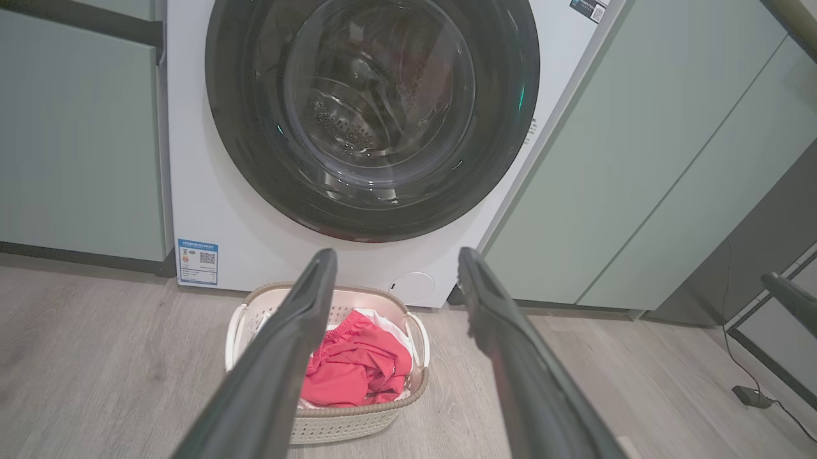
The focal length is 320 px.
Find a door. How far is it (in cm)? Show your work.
Location: (373, 115)
Opposite edges: (216, 121), (530, 121)
Size in pixels = 530 - 216 = 314 px
Real size: about 48.2 cm
Depth = focal length * real size / size in pixels = 320 * 48.2 / 314 = 49.1 cm
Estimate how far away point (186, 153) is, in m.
0.484
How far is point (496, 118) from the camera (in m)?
0.519
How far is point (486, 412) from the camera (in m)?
0.643
